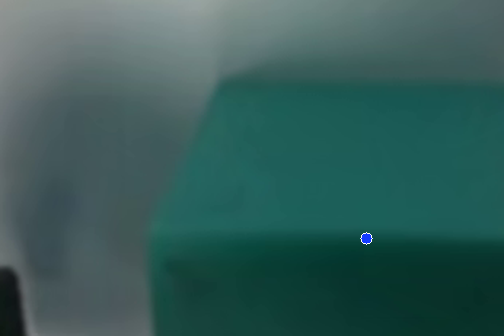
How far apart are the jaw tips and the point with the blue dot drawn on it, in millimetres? 38 mm.
